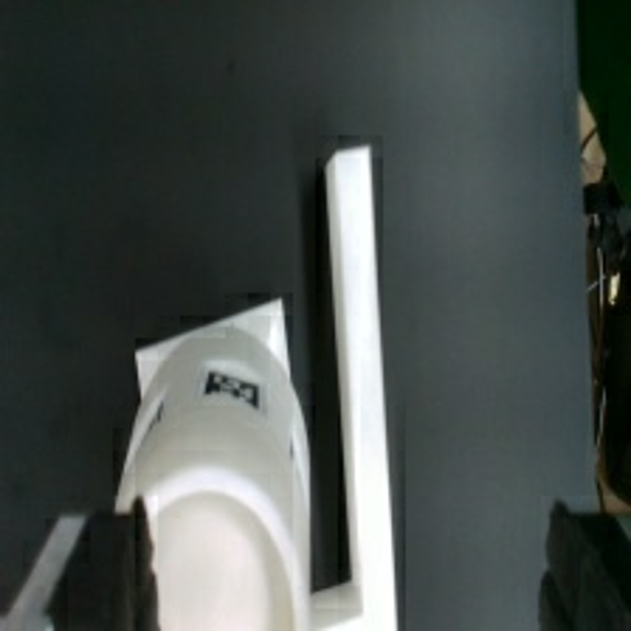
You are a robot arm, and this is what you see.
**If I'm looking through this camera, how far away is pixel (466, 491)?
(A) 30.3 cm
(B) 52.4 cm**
(A)

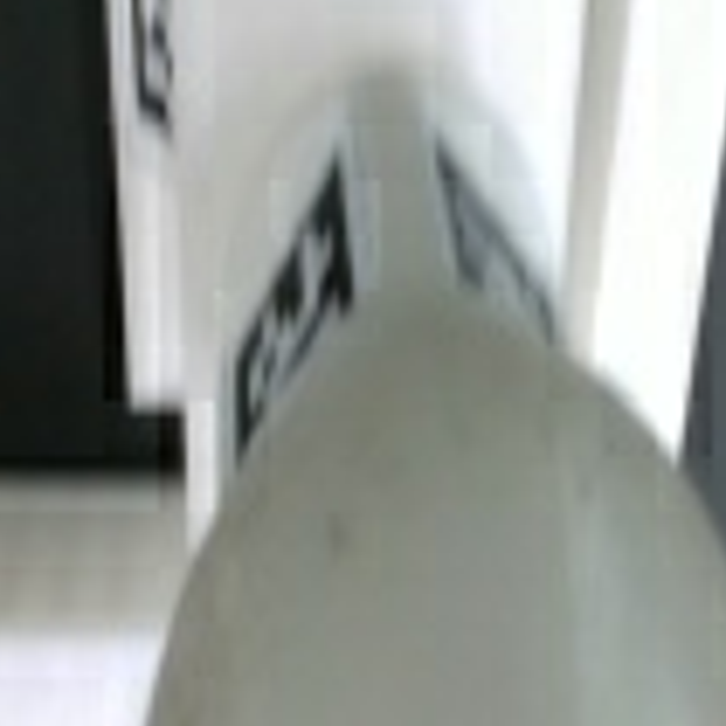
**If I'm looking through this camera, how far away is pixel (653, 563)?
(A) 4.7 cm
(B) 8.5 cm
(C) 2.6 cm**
(B)

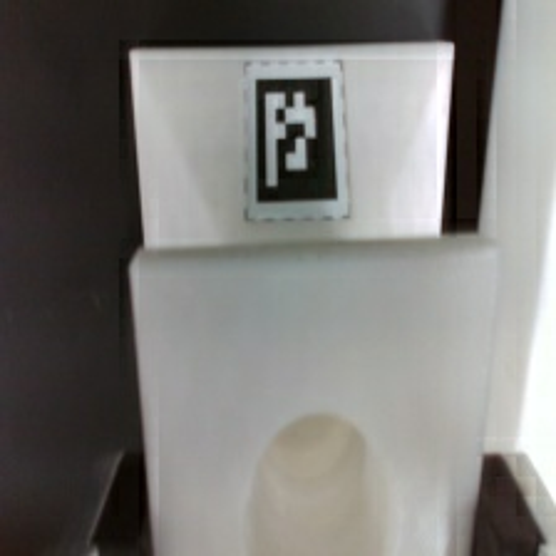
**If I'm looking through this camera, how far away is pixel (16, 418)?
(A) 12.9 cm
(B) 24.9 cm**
(A)

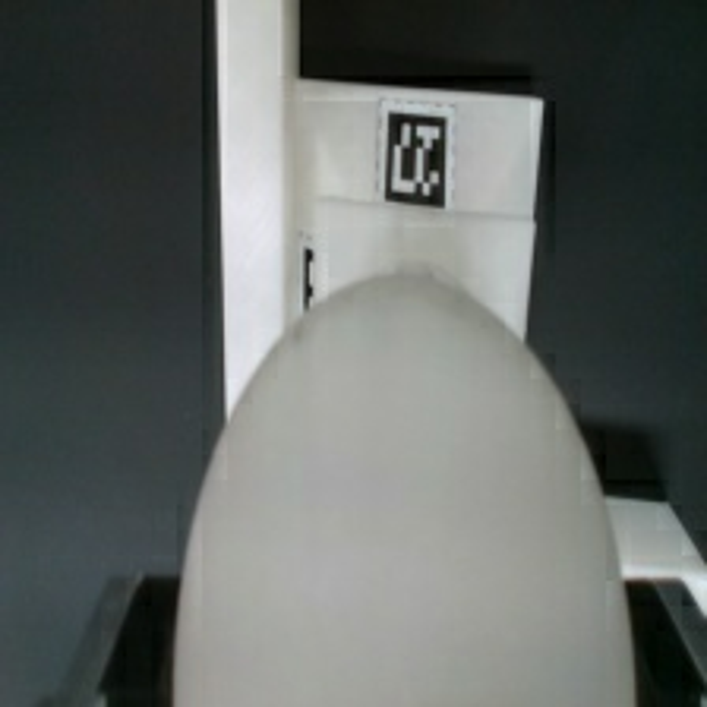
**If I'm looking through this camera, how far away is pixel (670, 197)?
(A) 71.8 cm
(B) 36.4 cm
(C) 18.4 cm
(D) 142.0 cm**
(C)

